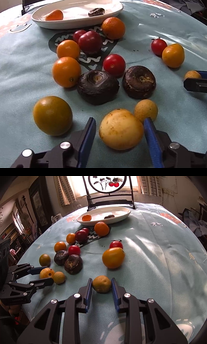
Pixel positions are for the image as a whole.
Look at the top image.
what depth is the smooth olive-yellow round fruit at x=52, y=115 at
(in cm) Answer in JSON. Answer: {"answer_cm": 10.9}
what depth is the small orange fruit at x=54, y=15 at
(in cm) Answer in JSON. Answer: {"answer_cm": 26.1}
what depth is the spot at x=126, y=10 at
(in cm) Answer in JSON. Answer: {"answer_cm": 37.9}
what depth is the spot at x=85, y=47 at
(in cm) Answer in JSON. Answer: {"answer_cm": 19.9}
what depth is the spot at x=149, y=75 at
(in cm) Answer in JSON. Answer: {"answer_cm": 15.5}
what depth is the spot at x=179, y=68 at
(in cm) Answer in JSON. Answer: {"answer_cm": 19.3}
